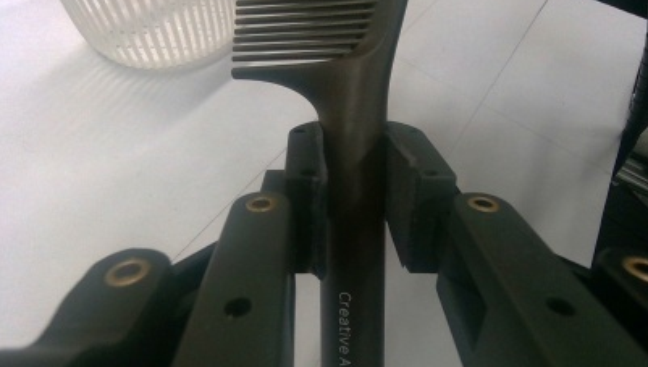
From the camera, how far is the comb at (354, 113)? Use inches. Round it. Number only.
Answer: 4
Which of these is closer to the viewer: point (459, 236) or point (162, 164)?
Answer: point (459, 236)
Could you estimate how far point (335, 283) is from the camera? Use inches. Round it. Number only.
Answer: 4
